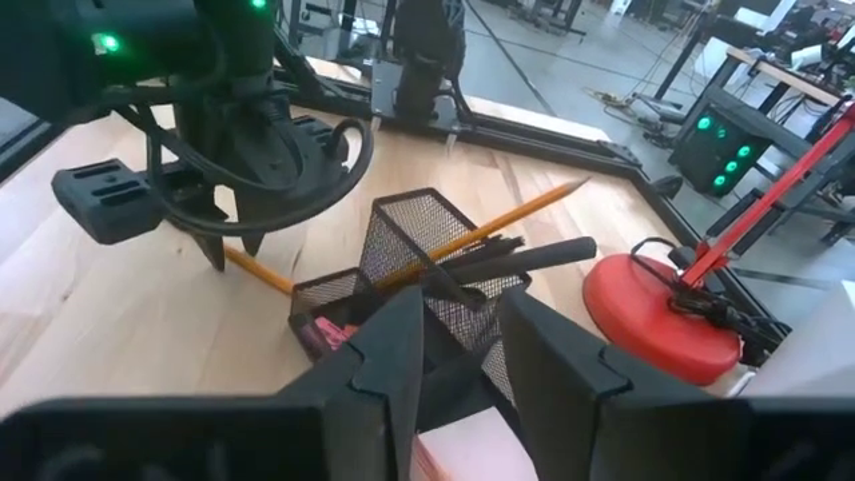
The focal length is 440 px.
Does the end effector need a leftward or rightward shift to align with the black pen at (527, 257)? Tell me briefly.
Should be right.
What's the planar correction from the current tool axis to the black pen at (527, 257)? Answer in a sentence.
Move the gripper 37 millimetres to the right and 25 millimetres down.
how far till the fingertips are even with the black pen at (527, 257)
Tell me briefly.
Looks like 95 millimetres.
